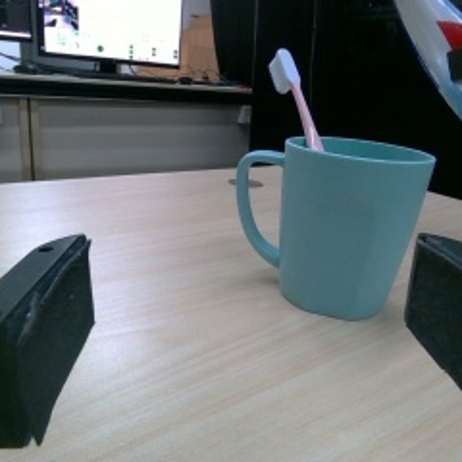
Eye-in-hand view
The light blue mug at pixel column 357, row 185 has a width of 108 millimetres.
